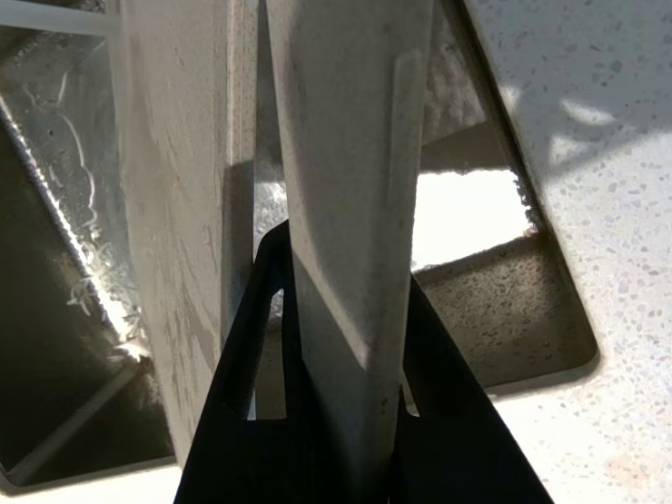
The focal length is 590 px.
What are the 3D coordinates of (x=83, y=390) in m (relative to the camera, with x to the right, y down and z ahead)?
(-0.298, 0.164, 0.656)

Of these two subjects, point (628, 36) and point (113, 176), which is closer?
point (628, 36)

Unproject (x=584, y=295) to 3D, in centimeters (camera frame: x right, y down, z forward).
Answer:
(12.1, 2.2, 30.5)

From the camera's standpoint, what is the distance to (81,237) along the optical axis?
709 millimetres

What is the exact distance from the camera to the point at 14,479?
20.18 inches

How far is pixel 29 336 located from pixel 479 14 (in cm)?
58.2

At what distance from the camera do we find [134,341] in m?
0.721

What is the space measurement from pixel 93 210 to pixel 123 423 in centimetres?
25.9

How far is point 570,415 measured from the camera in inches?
12.46

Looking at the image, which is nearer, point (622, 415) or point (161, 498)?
point (622, 415)

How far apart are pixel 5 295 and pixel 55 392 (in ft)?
0.407

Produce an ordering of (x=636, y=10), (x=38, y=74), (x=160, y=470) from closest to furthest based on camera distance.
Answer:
(x=636, y=10), (x=160, y=470), (x=38, y=74)

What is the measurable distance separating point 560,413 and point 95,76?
56.5 centimetres

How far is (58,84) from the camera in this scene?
0.645 m

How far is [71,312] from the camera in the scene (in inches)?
27.28

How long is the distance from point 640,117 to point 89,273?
64.1 centimetres

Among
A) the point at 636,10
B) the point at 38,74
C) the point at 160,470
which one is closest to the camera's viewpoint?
the point at 636,10

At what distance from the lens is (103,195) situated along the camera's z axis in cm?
67.8

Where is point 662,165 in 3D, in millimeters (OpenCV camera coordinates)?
(144, -38, 279)

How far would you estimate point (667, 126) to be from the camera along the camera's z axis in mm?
274

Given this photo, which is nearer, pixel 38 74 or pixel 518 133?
pixel 518 133

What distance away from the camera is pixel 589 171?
0.289 meters
